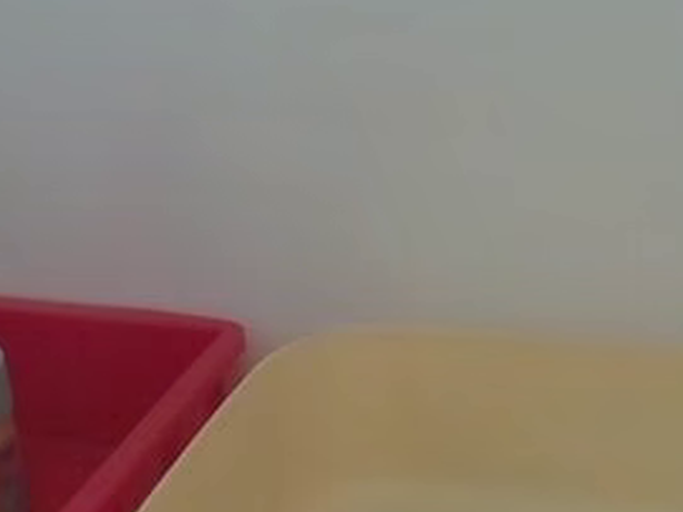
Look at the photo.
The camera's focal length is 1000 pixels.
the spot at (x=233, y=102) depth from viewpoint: 0.397 meters
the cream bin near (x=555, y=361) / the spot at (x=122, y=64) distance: 0.204 meters
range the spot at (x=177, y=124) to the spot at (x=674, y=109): 0.189 meters
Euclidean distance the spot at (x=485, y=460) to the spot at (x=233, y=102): 0.173 meters
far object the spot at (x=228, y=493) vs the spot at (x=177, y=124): The spot at (x=177, y=124)
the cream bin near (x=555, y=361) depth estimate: 0.370 meters
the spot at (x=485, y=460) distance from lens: 0.394 meters
